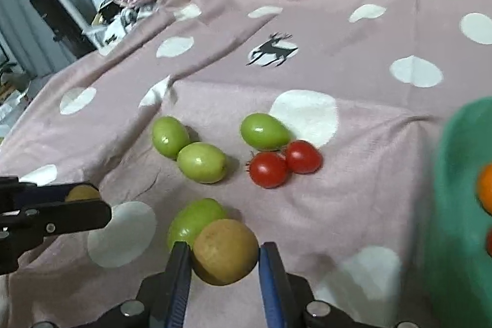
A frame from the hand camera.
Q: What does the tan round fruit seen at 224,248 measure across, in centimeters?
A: 2.5 cm
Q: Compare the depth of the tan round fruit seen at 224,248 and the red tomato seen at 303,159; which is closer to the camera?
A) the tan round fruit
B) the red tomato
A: A
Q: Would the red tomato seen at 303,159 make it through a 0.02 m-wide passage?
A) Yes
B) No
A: B
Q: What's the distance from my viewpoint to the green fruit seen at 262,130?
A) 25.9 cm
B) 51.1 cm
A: A
